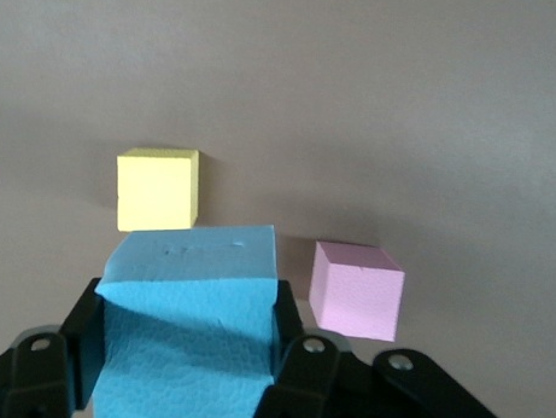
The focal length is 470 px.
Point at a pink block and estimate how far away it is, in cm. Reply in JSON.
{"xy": [355, 295], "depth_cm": 38.0}
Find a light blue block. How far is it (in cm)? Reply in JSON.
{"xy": [188, 295], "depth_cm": 14.0}
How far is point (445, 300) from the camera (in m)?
0.44
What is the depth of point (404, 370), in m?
0.10
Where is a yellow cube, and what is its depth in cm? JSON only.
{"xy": [157, 179], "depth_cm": 38.3}
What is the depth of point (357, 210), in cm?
43.5
